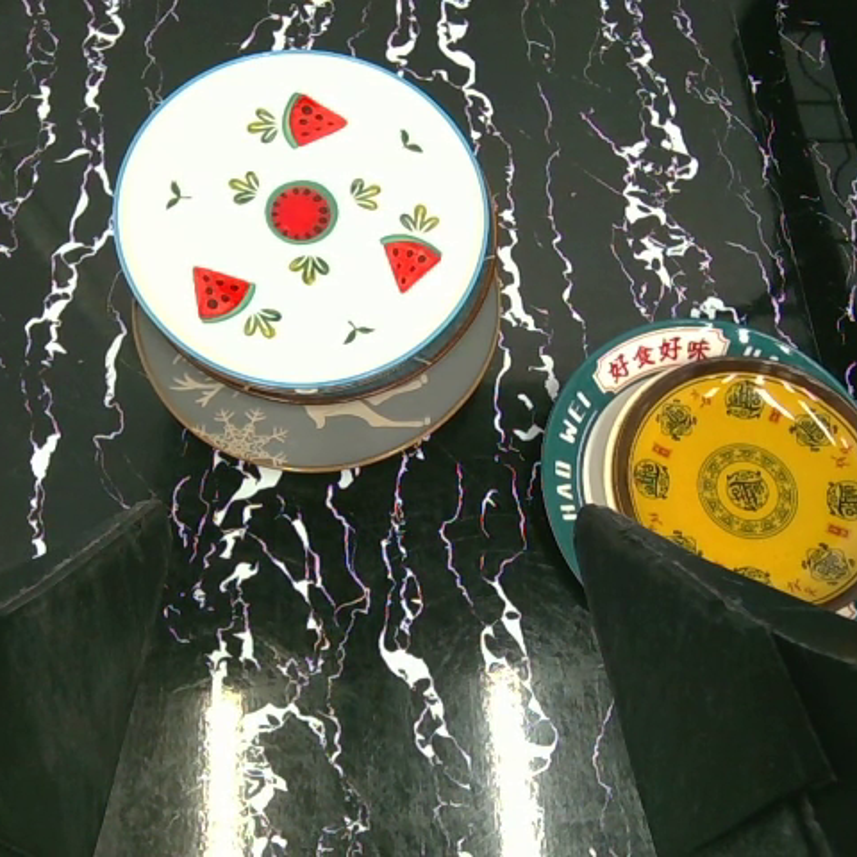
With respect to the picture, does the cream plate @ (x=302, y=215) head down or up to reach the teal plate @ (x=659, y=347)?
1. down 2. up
1
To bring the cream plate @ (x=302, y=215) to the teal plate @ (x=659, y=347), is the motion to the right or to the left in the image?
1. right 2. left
1
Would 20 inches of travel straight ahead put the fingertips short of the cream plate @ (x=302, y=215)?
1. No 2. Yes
1
